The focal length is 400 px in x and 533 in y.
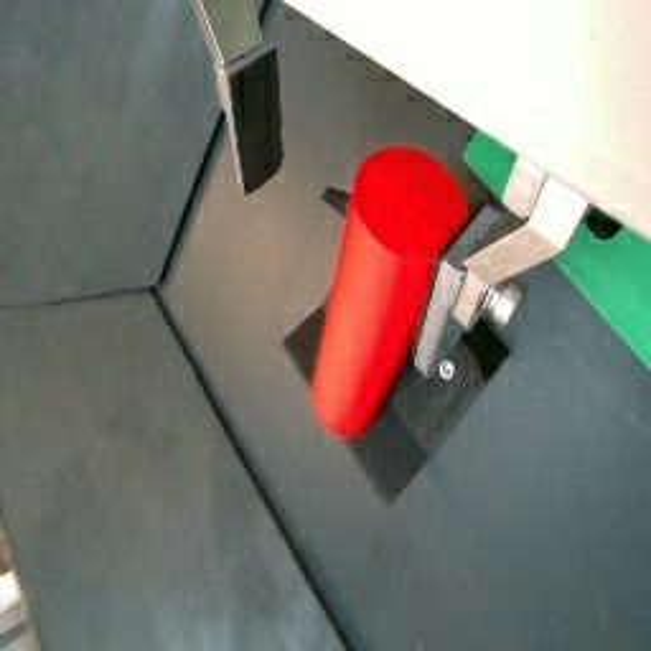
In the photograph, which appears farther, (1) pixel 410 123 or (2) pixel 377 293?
(1) pixel 410 123

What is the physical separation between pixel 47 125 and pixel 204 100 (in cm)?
15.3

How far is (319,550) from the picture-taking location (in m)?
0.351

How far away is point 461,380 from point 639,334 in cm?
10.3

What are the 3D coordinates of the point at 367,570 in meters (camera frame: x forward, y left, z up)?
(0.324, -0.040, -0.151)

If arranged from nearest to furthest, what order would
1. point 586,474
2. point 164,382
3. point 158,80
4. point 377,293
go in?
point 377,293 → point 586,474 → point 158,80 → point 164,382

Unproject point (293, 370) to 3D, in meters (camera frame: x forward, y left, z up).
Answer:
(0.352, 0.022, -0.030)

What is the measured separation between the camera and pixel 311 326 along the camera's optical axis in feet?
1.032

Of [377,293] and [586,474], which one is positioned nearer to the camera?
[377,293]

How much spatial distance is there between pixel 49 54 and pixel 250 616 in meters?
0.408

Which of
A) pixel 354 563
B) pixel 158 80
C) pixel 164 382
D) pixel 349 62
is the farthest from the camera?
pixel 164 382

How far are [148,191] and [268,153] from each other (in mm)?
284

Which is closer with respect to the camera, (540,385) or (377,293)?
(377,293)

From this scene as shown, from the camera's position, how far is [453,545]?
282 millimetres

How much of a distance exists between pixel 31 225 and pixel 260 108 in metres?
0.384

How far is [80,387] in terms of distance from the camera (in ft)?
1.358

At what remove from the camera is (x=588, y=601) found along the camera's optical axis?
0.238 metres

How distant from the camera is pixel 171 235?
0.419m

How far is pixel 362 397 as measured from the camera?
0.774ft

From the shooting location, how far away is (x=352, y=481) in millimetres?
326

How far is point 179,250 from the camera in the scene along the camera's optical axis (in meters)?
0.427

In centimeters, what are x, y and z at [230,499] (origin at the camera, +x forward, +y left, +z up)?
(37.2, 8.3, -12.3)

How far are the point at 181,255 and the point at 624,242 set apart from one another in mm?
379
